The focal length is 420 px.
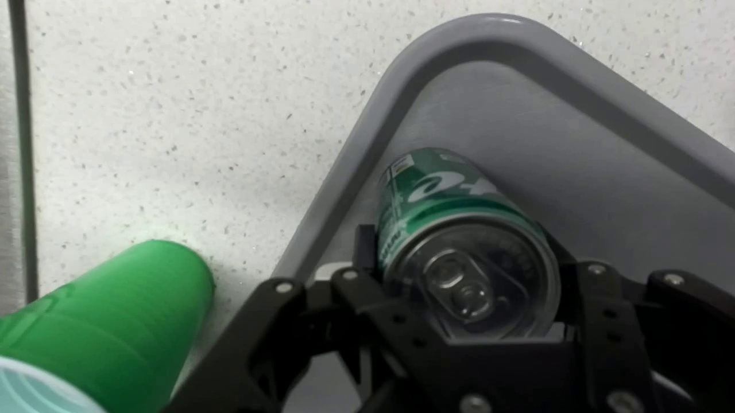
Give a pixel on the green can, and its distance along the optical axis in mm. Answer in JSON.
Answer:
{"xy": [459, 235], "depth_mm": 132}

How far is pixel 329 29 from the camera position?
0.670 feet

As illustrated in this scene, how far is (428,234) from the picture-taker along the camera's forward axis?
13.3cm

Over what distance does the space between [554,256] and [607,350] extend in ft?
0.17

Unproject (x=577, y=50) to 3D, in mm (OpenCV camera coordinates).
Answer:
(93, -68, 188)

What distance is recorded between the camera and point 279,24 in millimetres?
204

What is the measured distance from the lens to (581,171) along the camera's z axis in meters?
0.22

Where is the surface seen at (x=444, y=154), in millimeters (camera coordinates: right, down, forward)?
(36, -23, 204)

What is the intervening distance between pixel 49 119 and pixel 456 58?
212 millimetres

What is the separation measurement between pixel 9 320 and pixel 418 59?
188 mm

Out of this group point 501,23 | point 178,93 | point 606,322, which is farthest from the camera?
point 178,93

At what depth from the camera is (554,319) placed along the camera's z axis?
0.455 feet

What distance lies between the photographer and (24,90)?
214 mm

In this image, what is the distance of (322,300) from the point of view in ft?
0.40

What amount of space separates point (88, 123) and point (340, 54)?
138 millimetres

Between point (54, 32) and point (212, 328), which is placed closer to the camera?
point (54, 32)

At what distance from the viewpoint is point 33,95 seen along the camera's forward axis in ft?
0.71

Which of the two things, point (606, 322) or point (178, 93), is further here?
point (178, 93)
